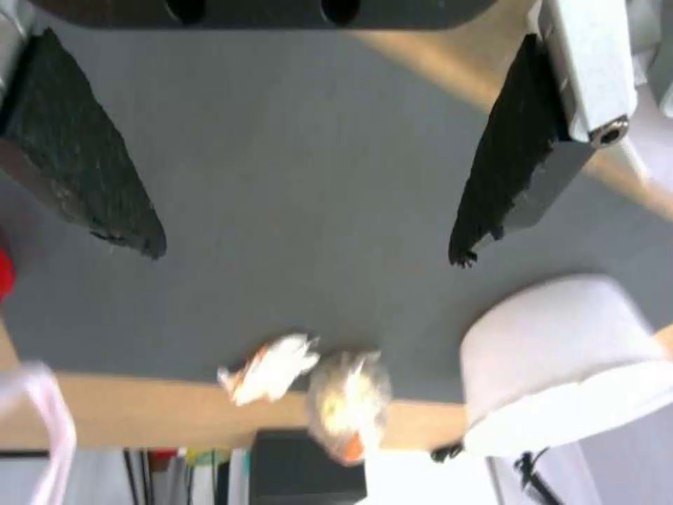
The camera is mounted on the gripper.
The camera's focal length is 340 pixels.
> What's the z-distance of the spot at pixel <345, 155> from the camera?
24.6 centimetres.
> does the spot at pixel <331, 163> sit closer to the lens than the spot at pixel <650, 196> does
Yes.
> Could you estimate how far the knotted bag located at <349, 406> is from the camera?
39.8 centimetres.
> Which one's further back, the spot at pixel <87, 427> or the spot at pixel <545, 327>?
The spot at pixel <87, 427>.
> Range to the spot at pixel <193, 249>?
29.0 centimetres.
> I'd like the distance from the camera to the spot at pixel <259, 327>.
38.0 centimetres.
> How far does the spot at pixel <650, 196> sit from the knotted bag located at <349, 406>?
33.2 centimetres.
